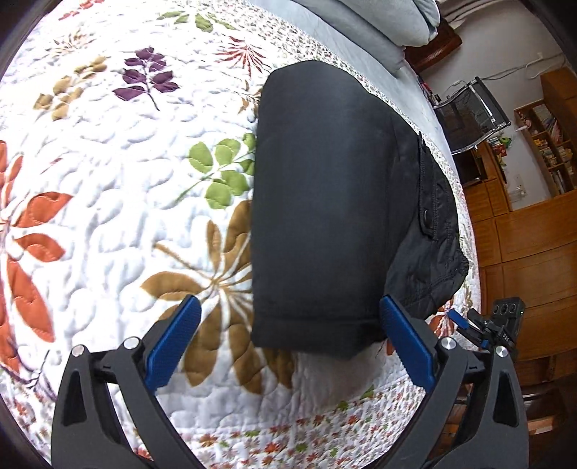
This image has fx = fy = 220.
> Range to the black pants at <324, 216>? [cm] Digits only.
13.1
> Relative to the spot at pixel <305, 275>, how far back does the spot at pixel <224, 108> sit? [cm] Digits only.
5.4
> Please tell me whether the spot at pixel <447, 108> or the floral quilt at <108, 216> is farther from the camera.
spot at pixel <447, 108>
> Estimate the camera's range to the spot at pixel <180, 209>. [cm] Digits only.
14.0
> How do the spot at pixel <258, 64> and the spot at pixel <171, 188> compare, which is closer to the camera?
spot at pixel <171, 188>
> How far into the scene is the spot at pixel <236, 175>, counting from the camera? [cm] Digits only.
17.0
